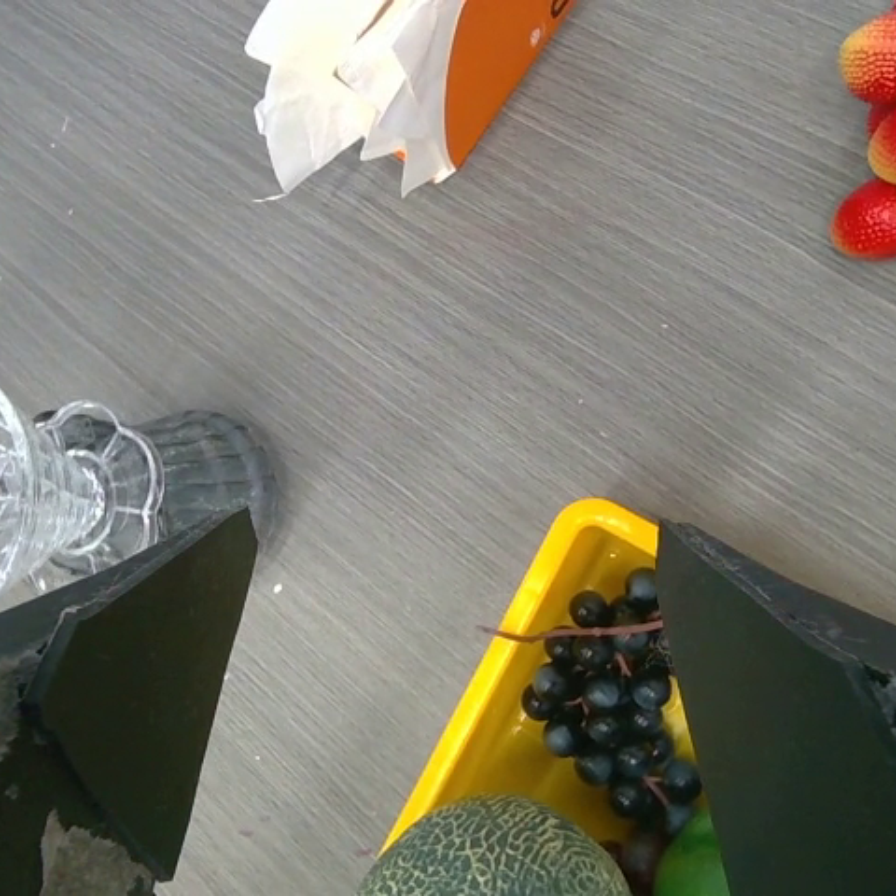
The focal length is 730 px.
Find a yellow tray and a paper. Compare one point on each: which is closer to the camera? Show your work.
Yellow tray: pixel (491, 751), depth ≈ 35.9 cm
Paper: pixel (359, 66), depth ≈ 31.6 cm
Comparison: 31.6 < 35.9
Answer: paper
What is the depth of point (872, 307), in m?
0.35
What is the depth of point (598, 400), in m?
0.38
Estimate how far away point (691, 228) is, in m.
0.38
